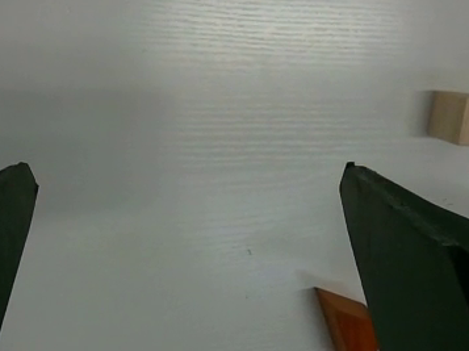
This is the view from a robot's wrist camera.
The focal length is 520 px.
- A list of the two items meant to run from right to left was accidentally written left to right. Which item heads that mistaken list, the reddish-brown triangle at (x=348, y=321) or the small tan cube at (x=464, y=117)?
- The reddish-brown triangle
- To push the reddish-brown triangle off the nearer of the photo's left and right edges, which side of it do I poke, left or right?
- Left
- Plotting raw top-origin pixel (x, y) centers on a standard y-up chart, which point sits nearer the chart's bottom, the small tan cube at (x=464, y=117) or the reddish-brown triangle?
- The small tan cube
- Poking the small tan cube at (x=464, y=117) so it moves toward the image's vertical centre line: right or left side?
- Right
